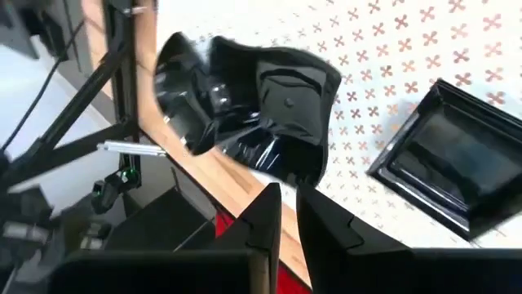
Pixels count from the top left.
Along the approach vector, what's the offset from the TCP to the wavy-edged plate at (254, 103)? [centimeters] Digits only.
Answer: 10.0
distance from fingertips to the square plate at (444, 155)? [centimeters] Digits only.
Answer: 8.0
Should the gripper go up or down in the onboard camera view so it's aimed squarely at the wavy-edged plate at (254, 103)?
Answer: up
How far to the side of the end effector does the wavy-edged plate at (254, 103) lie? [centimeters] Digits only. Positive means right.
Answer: -2.0
